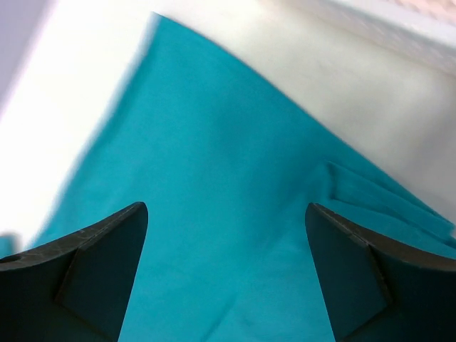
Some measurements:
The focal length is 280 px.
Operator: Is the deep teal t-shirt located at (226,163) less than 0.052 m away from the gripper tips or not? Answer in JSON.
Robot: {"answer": false}
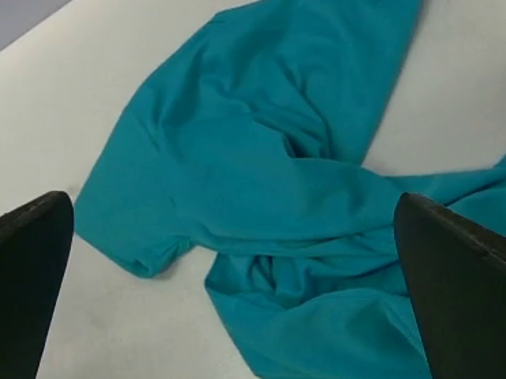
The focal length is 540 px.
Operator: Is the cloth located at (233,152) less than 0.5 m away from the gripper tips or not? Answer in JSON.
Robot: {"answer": true}
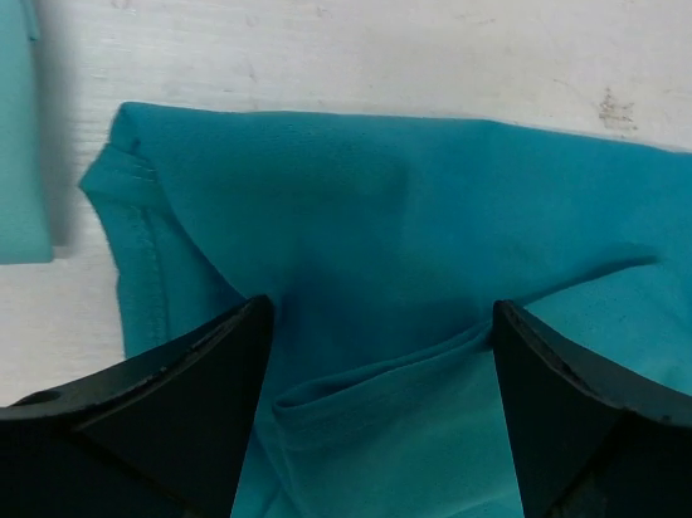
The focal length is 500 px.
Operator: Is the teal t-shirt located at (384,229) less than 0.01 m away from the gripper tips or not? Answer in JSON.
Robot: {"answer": false}
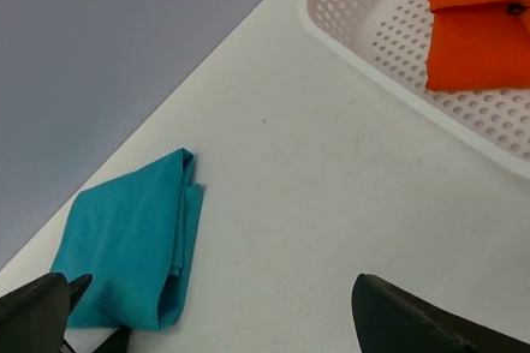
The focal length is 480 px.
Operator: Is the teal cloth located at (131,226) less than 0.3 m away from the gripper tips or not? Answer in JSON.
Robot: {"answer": false}
